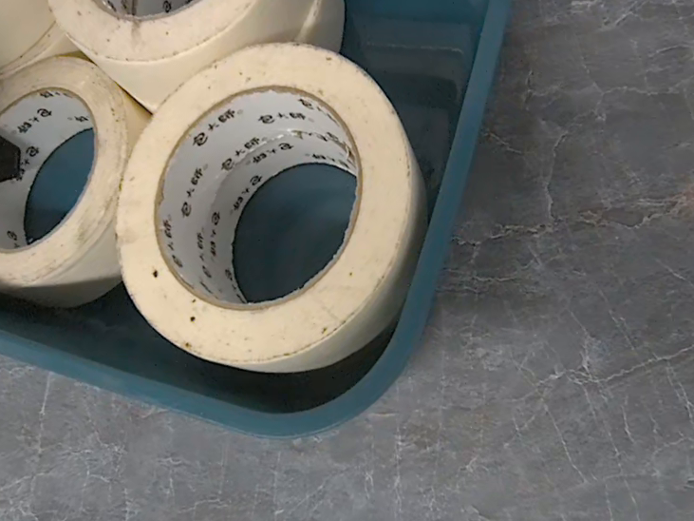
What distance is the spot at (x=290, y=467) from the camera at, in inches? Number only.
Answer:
11
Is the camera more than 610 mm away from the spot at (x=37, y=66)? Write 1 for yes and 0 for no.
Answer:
0
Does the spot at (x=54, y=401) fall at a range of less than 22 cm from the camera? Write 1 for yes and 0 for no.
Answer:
0
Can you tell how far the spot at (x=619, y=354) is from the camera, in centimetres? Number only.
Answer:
26
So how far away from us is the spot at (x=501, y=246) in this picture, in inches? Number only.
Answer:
11
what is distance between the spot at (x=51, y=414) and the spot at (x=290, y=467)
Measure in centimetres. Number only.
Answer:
13
